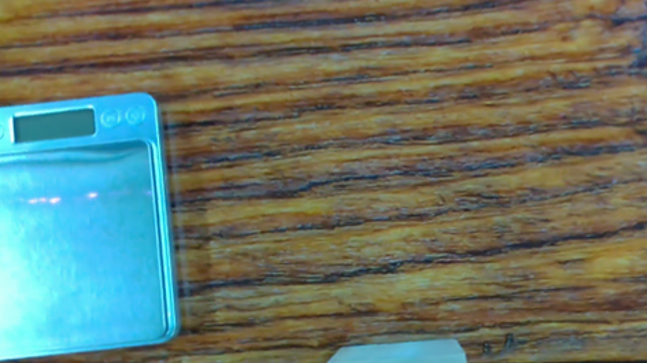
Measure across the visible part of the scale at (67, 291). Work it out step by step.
Physical span ≈ 12.5 cm
Opposite edges: (47, 103), (72, 351)
Span in the image = √((72 − 47)² + (351 − 103)²) = 249 px
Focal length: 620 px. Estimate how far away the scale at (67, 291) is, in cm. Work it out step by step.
Distance from the camera = focal length × physical span / span in the image = 620 × 12.5 / 249 = 31.1 cm
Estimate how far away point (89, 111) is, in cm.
31.3
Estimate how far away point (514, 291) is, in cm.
31.8
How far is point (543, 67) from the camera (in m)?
0.32
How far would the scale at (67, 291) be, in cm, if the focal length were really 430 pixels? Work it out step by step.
Distance from the camera = focal length × physical span / span in the image = 430 × 12.5 / 249 = 21.6 cm
